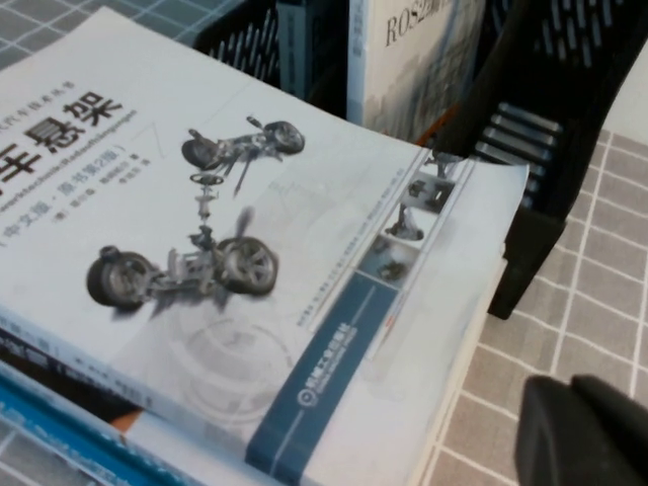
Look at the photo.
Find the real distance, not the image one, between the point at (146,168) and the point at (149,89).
6cm
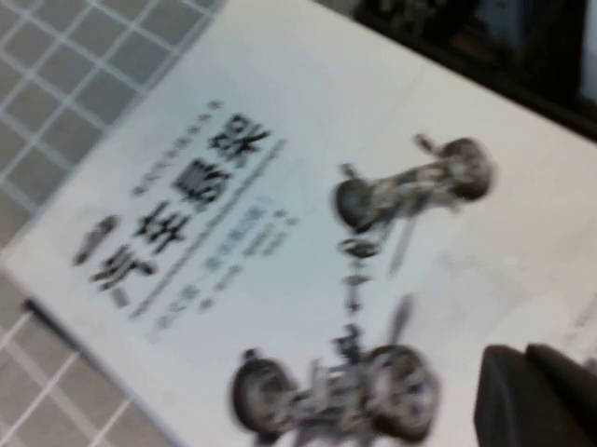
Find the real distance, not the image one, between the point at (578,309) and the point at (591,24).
13cm
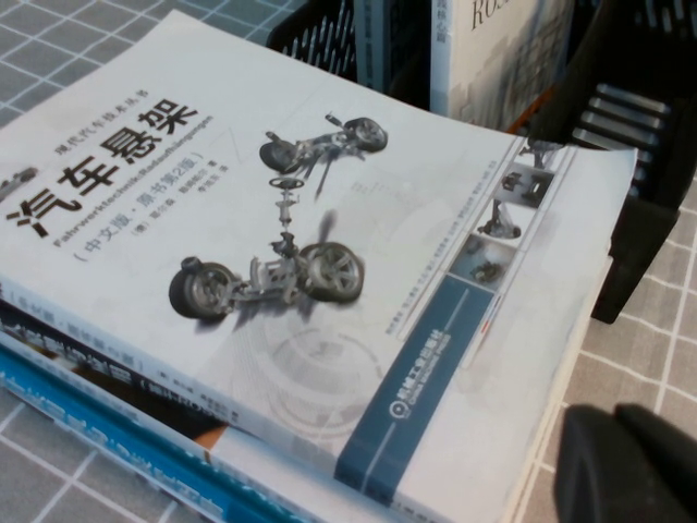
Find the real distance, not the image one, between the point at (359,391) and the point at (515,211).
12cm
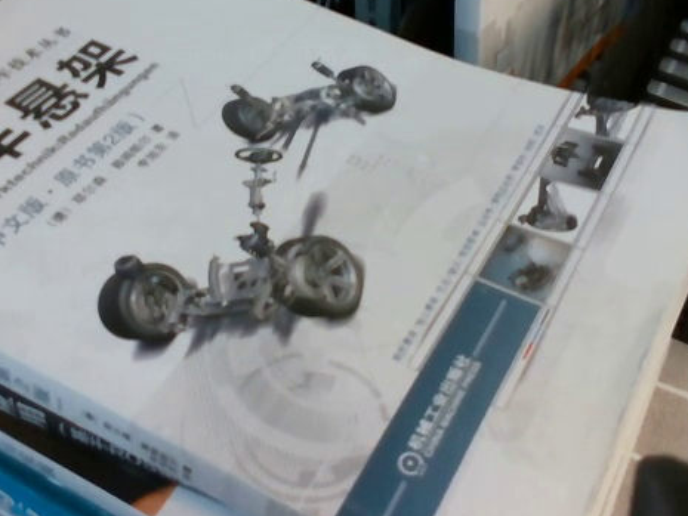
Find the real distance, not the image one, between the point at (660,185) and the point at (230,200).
14cm
